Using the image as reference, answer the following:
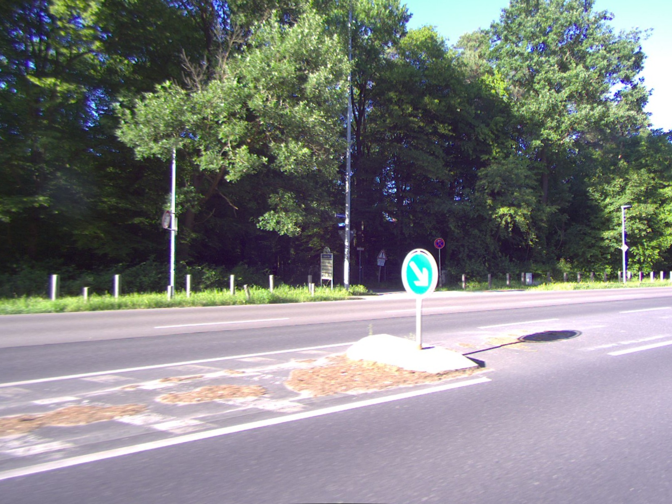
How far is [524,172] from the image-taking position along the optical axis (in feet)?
96.0

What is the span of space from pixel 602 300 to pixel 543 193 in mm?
21045

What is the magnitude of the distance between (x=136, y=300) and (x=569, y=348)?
34.3 feet

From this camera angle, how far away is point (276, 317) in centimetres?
935

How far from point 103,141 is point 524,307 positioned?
55.4 ft

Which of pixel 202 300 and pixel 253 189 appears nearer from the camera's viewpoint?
pixel 202 300

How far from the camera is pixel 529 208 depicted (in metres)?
28.5

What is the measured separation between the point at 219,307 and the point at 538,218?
29552mm

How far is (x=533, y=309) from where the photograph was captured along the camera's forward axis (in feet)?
38.3

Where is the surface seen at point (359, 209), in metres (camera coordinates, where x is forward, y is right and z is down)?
(30.76, 1.74, -3.03)

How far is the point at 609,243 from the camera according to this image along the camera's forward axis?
31588 millimetres

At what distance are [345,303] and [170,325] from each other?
5.64m

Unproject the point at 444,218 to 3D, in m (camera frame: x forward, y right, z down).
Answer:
(31.85, 8.41, -2.47)

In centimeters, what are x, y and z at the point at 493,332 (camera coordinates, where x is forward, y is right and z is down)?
(820, 314, 153)

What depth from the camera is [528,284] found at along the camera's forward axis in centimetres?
2179

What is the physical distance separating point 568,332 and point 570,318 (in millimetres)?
2178

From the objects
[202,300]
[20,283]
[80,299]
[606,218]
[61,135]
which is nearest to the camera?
[80,299]

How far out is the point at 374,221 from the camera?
27874mm

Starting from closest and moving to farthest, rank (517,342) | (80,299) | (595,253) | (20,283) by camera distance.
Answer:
(517,342) < (80,299) < (20,283) < (595,253)

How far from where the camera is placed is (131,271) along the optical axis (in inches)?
657

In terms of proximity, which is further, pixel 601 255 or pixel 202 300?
pixel 601 255

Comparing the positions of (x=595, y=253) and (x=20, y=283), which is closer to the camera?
(x=20, y=283)

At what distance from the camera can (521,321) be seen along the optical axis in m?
9.50
